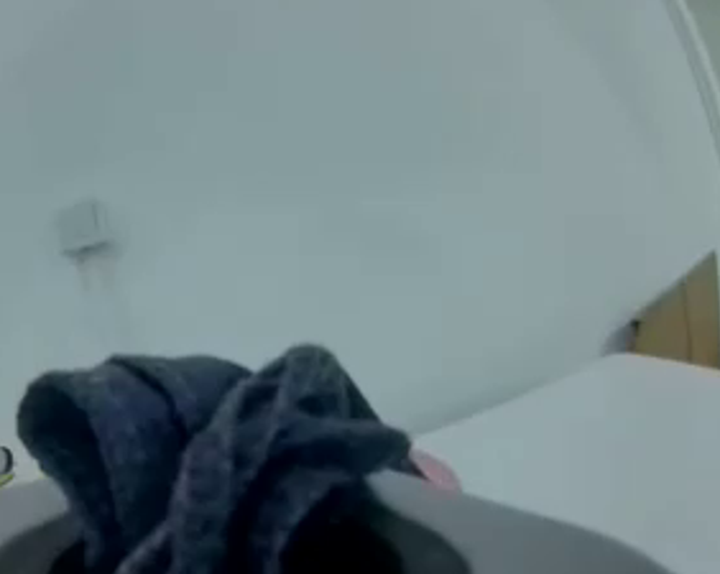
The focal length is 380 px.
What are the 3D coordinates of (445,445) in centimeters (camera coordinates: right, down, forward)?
(14.3, 25.1, 62.1)

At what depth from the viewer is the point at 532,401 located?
679 mm

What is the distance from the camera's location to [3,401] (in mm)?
500

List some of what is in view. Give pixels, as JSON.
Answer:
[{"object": "limp cloth", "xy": [190, 483]}]

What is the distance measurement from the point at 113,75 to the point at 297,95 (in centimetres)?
35.1

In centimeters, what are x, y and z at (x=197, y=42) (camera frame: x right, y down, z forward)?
(-27.9, -46.2, 59.0)

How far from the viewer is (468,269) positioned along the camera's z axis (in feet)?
2.63

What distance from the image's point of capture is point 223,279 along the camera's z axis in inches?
25.09

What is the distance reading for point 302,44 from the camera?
2.163ft

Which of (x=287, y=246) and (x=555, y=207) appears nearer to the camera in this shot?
(x=287, y=246)

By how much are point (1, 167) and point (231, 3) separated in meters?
0.55

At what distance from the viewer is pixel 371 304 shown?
2.405 ft

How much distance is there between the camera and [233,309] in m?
0.65

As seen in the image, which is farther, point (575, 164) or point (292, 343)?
point (575, 164)

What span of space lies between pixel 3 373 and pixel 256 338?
485mm

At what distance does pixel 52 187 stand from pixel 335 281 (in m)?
0.55

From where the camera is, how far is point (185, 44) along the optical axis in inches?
22.91
